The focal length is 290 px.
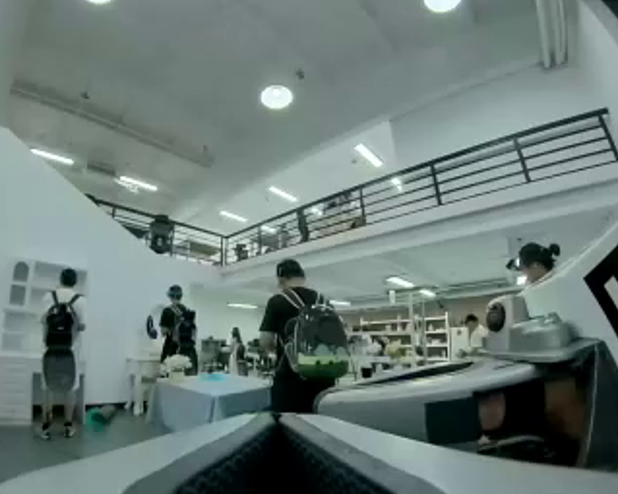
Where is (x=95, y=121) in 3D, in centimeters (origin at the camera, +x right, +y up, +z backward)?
(-531.7, 333.0, -605.2)

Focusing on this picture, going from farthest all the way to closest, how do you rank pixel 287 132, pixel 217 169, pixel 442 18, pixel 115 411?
pixel 217 169, pixel 287 132, pixel 442 18, pixel 115 411

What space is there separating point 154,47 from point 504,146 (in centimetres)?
665.3

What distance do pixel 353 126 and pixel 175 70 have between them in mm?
4047

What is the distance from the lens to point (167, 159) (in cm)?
819.4

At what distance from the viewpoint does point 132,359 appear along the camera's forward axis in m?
3.834

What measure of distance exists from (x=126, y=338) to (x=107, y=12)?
5.814m

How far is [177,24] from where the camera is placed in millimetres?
4442

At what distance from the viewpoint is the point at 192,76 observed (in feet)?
18.609

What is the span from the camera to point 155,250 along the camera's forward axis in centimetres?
673.3

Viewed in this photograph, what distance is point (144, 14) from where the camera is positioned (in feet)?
13.305

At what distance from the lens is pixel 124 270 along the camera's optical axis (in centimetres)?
421.8

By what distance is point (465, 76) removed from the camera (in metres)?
4.732

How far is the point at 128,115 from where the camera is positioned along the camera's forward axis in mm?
6313

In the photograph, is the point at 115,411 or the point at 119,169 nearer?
the point at 115,411

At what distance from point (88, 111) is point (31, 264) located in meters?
4.990

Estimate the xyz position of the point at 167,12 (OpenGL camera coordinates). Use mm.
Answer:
(-2410, 4313, -4163)

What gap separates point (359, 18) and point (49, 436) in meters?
7.733

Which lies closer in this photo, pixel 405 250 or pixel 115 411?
pixel 115 411

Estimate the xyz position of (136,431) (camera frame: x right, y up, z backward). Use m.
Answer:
(-2.045, -2.234, -2.783)

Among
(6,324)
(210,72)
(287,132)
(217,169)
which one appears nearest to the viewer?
(6,324)

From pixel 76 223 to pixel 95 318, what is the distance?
149.2cm
